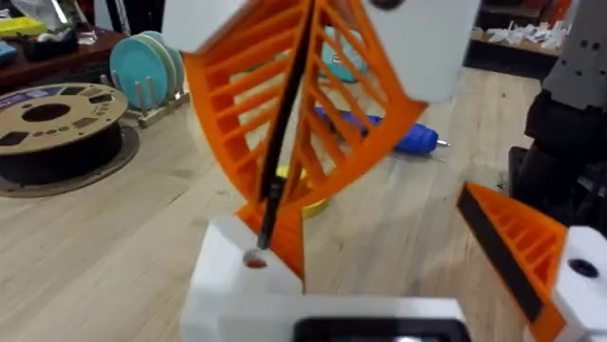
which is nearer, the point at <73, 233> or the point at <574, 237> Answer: point at <574, 237>
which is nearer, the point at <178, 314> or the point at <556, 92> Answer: point at <178, 314>
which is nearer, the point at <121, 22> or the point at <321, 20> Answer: point at <321, 20>
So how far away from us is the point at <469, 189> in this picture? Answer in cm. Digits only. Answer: 16.3
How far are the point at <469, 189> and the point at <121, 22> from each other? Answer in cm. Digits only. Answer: 292.8
